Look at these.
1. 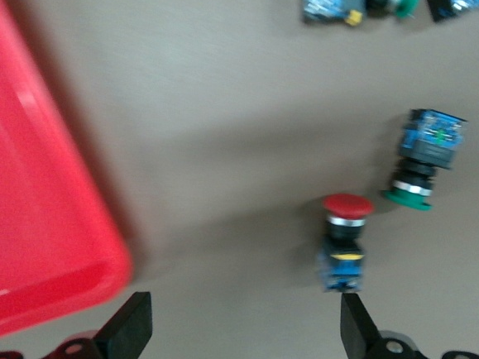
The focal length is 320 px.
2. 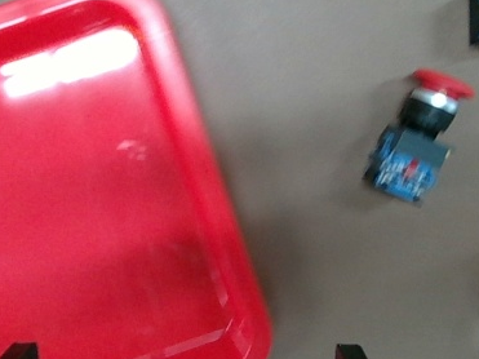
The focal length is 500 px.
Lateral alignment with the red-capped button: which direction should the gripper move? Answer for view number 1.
Right.
